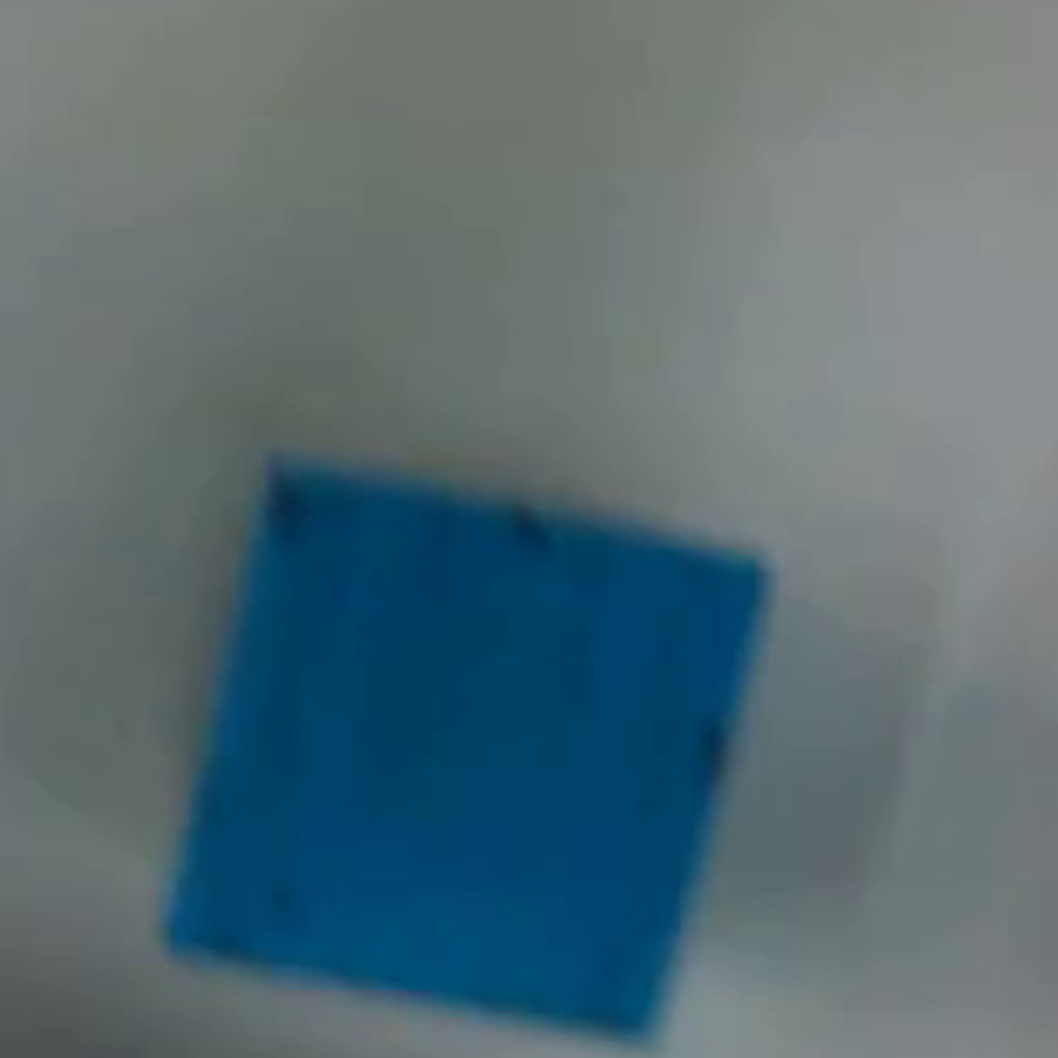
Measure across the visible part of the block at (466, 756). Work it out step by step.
Physical size ~ 4.7 cm
Endpoints: (413, 994), (523, 506)
Size in the image = sqrt((523 - 413)**2 + (994 - 506)**2) = 500 px
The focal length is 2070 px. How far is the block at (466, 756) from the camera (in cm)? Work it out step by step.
Distance from the camera = focal length * physical size / size in the image = 2070 * 4.7 / 500 = 19.5 cm
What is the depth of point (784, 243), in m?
0.266
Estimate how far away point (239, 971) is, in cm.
25.6
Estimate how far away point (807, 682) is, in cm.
26.2
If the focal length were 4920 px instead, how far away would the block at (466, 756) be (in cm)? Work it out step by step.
Distance from the camera = focal length * physical size / size in the image = 4920 * 4.7 / 500 = 46.2 cm
